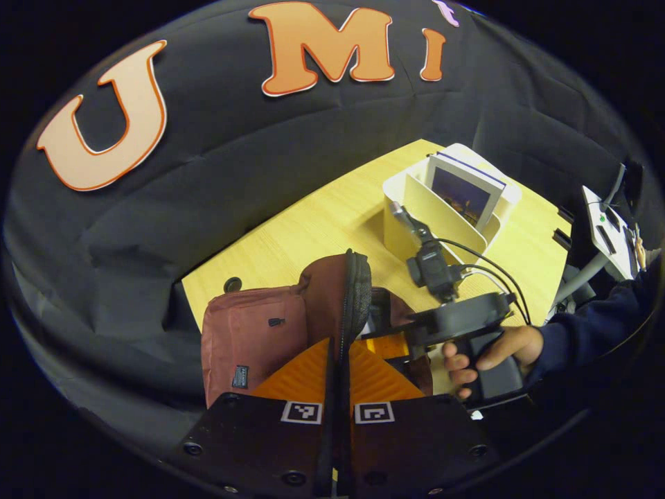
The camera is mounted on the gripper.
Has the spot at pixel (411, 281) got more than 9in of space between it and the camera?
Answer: yes
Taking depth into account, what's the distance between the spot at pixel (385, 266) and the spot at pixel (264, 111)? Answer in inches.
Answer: About 18.8in apart.
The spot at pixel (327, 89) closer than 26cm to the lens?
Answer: no
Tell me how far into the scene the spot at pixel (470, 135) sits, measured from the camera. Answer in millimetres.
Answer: 750mm or so.
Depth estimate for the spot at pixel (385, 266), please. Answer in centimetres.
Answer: It's roughly 52.4cm from the lens.
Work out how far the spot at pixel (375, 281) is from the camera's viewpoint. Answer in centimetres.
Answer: It's 50.2cm away.
